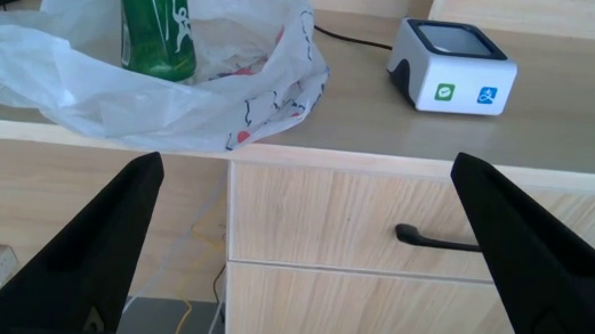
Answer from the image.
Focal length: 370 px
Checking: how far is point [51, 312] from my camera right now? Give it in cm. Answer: 6.4 cm
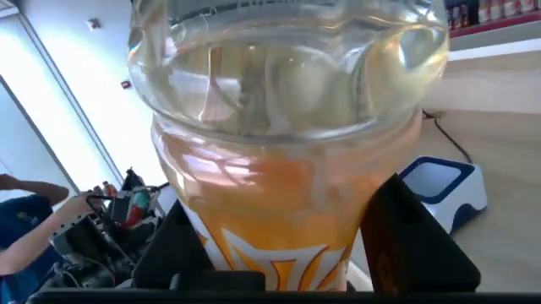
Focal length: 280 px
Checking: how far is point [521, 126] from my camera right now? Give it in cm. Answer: 52.8 cm
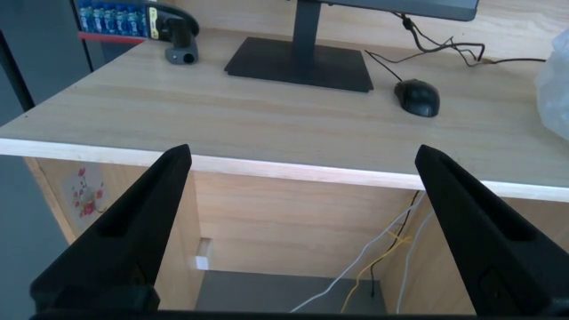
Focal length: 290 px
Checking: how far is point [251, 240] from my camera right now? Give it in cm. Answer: 102.9 cm
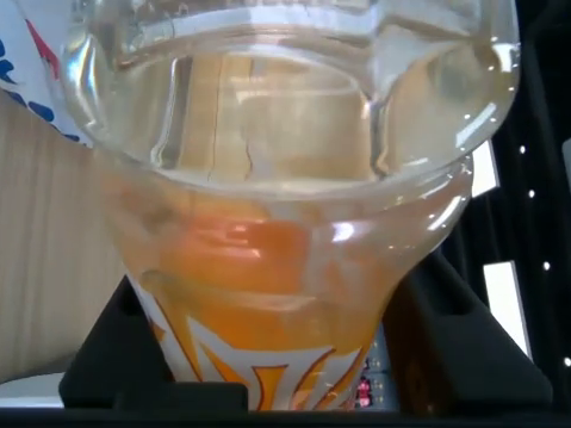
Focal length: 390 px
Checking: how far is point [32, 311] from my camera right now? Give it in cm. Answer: 15.8 cm
